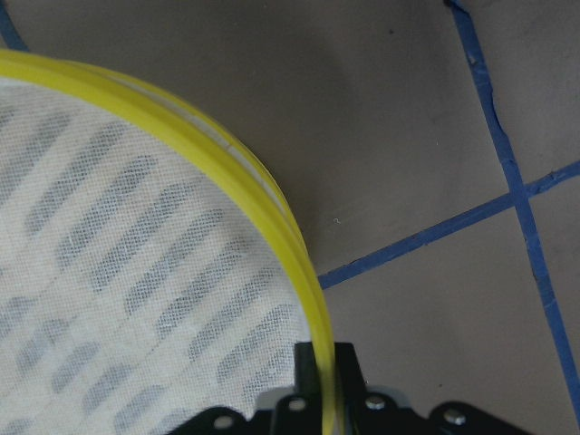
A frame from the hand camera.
> How far is the surface at (430, 289) from the surface at (240, 24)? Answer in cm. Tell me briefly.
Roughly 20.3 cm.
> Range to the surface at (273, 352)? Answer in cm. Tell me briefly.
16.4 cm.
> Estimate the distance that separates the surface at (449, 49) and the surface at (408, 124). Answer in cm. Answer in a sentence.
I'd say 4.9 cm.
> Is the surface at (163, 328) at less than 10 cm from the camera?
No.
> Where along the depth axis is the surface at (408, 124), counting from the camera? Answer in cm. Answer in a sentence.
Its depth is about 25.6 cm.
